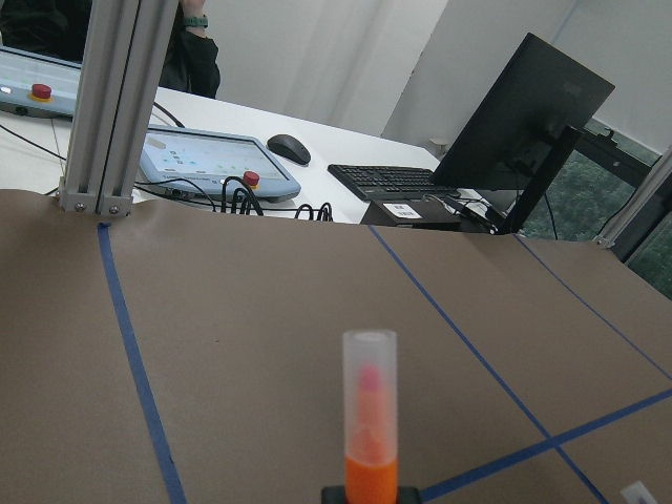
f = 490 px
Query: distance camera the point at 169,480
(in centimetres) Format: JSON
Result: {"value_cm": 32.5}
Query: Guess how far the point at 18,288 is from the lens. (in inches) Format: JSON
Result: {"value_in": 15.7}
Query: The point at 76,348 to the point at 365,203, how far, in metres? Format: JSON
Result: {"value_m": 0.814}
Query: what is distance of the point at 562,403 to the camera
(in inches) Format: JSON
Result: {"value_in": 23.5}
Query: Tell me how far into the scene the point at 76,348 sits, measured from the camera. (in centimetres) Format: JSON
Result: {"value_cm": 37.7}
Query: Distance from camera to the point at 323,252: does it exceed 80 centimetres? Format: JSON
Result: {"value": false}
